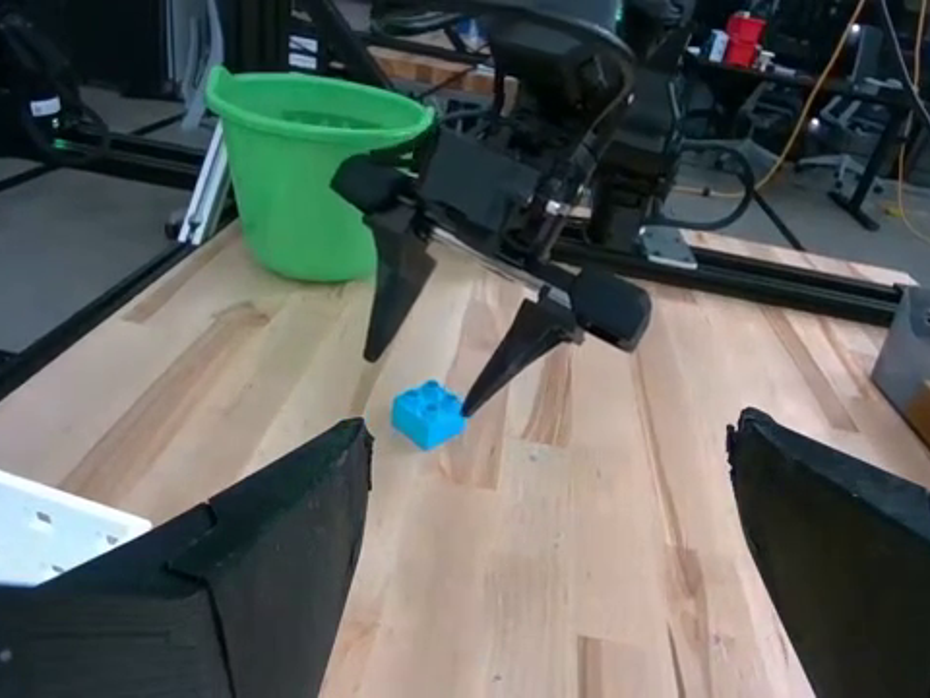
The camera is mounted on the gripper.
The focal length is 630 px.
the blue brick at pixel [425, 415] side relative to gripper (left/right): left
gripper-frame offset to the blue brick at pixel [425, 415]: left by 5.5 cm; down by 11.0 cm; forward by 22.8 cm
